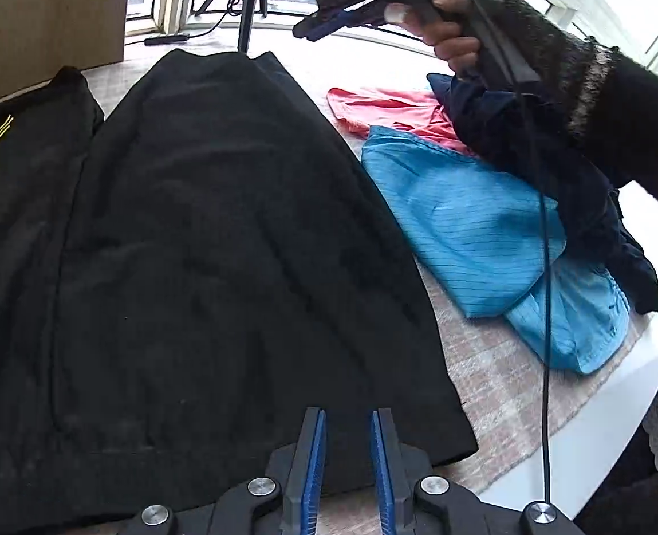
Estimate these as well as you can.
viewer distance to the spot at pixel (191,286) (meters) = 0.18
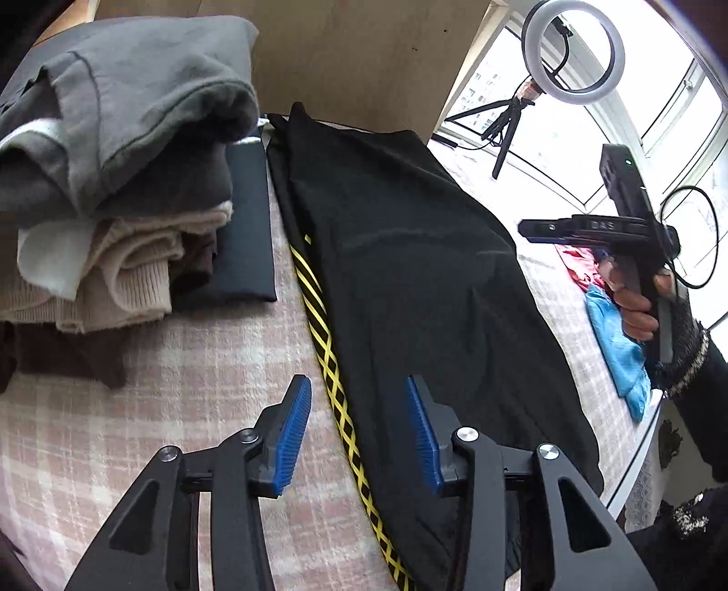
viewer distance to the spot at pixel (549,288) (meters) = 0.32
